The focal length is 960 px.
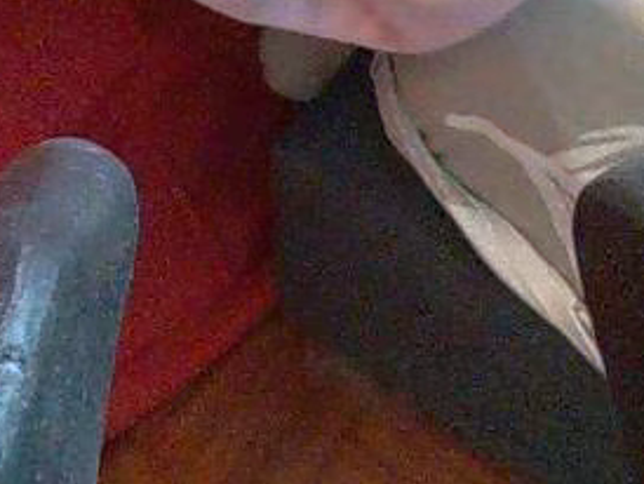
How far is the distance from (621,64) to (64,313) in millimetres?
251

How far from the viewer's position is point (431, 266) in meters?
0.435

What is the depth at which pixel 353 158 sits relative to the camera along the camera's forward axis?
438 millimetres

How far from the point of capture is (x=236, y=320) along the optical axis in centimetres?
61.7

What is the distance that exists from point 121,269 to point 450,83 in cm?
28.1

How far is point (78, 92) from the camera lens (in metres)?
0.412

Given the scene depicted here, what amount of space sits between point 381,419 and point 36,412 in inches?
22.64

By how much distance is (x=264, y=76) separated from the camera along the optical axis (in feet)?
1.823

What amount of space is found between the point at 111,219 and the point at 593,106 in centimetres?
24.5

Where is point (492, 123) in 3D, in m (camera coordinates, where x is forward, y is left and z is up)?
(0.349, -0.062, 0.044)

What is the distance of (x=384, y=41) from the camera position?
13.84 inches

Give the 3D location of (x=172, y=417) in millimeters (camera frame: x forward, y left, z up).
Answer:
(628, 98, -112)

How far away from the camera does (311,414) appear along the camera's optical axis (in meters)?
0.631

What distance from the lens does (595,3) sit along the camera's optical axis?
28.2 cm

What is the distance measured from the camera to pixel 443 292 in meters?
0.445

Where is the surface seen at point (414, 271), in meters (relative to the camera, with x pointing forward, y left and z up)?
(0.447, -0.042, -0.013)

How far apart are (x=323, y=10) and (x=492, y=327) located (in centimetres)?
16.8
